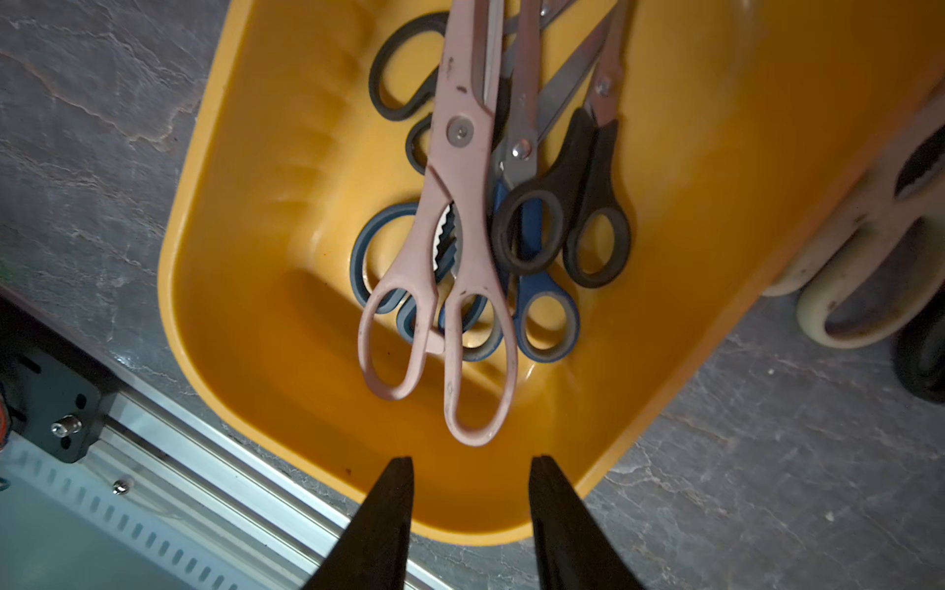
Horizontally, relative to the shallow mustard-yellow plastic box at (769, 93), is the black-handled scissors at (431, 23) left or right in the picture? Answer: left
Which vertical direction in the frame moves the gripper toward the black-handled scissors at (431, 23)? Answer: up
